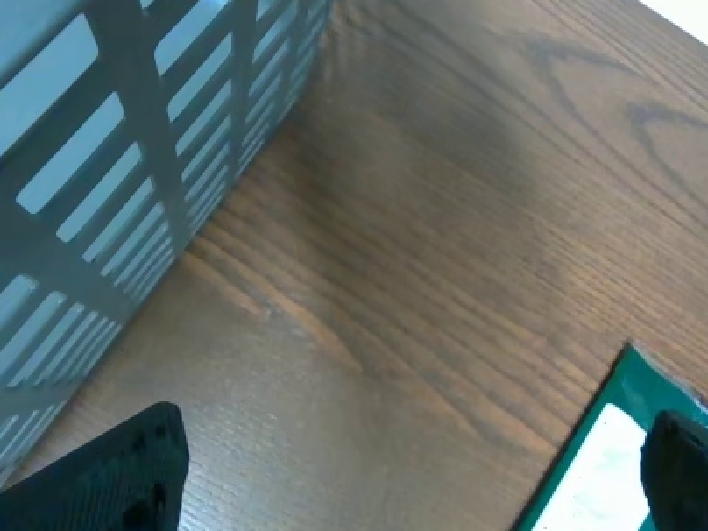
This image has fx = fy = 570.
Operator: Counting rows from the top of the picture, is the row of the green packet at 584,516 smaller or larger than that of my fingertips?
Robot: Larger.
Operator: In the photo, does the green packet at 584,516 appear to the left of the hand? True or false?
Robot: False.
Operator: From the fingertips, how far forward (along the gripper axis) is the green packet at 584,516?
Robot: Around 5.8 in.
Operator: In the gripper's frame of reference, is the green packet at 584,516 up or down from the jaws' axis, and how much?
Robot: 8.2 in down.
